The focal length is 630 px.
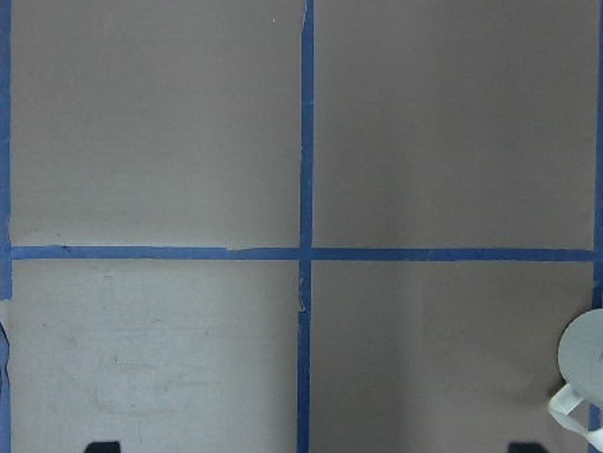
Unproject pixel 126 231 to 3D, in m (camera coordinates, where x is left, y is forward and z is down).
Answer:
(0.140, 0.498, 0.004)

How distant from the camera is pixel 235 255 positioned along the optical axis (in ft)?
1.66

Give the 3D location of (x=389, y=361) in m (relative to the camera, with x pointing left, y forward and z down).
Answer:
(-0.071, 0.519, 0.110)

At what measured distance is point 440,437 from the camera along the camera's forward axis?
52.4 centimetres

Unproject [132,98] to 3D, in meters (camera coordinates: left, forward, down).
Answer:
(0.135, 0.496, -0.102)

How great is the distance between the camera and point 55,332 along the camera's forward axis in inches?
19.45

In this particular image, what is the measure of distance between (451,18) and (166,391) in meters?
0.38

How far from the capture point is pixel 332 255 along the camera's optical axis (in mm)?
513

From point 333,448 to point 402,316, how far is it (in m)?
0.12

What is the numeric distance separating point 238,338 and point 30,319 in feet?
0.55

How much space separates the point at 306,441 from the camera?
0.51 metres

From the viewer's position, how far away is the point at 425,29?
0.52 metres

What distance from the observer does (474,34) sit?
0.52 metres

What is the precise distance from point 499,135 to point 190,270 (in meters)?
0.27

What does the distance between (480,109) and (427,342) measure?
19.3cm

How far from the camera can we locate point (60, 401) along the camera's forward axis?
0.49 m

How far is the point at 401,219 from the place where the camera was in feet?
1.70

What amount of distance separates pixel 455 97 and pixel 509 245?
128 mm
